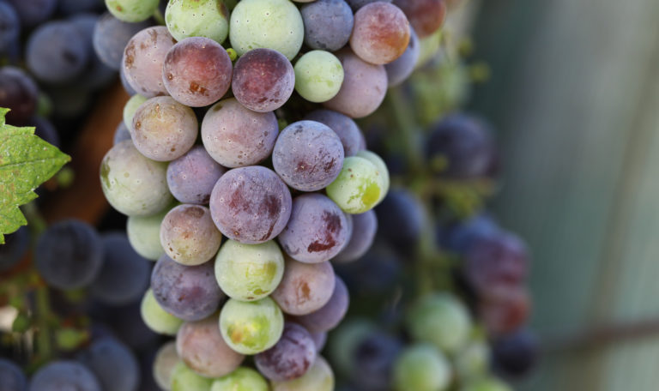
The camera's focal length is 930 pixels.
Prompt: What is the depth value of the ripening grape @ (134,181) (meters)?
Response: Its depth is about 0.169 m.

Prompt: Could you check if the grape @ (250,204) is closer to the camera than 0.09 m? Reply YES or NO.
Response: NO.

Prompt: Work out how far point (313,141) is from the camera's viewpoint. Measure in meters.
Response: Point (313,141) sits about 0.161 m away.

